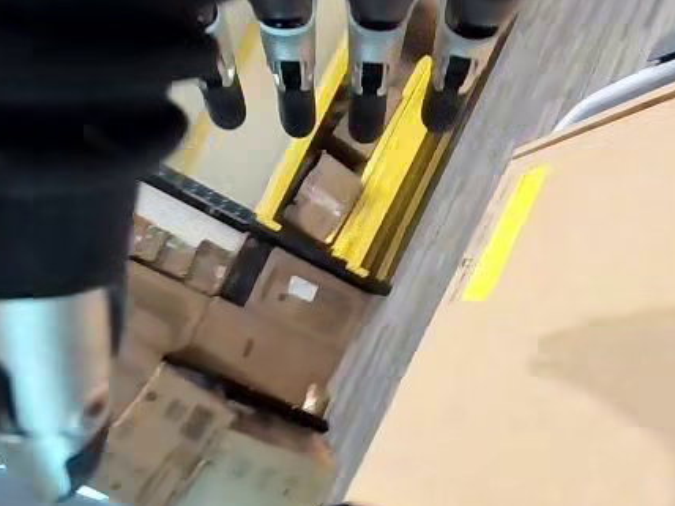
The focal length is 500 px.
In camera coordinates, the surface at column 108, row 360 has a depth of 95 mm.
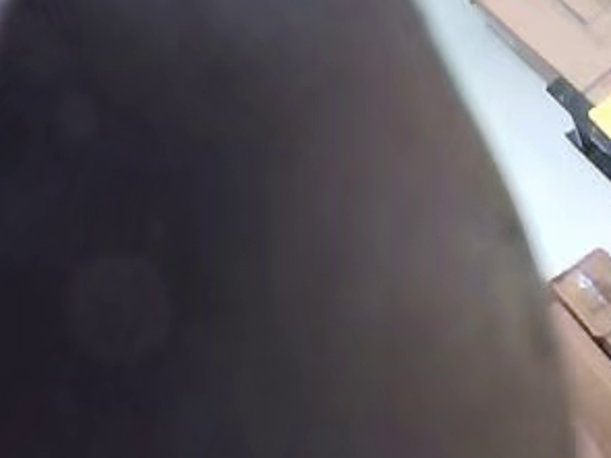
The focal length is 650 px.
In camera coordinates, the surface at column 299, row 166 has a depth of 76 mm.
